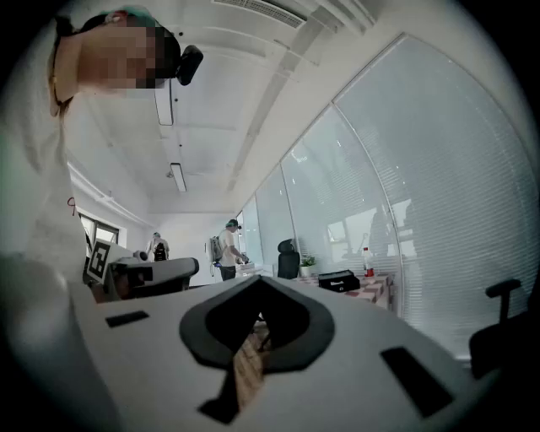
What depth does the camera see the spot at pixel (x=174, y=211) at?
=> Estimated at 377.8 cm.
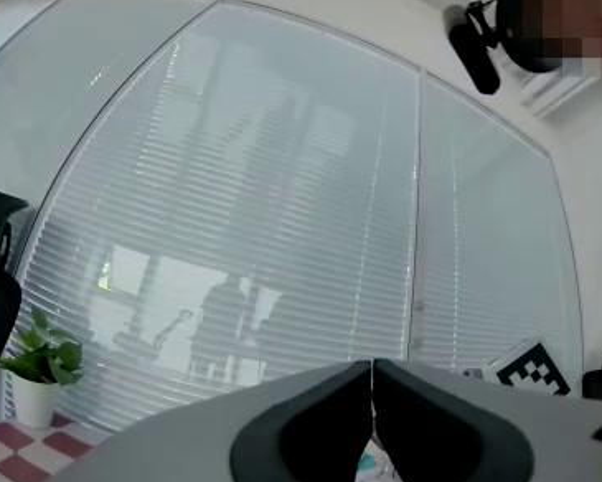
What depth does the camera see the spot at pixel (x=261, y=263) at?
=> Estimated at 66.1 cm.
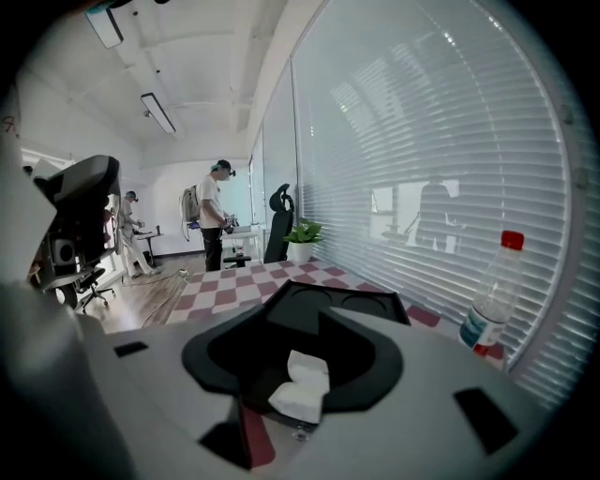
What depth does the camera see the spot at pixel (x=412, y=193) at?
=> Estimated at 31.9 cm.
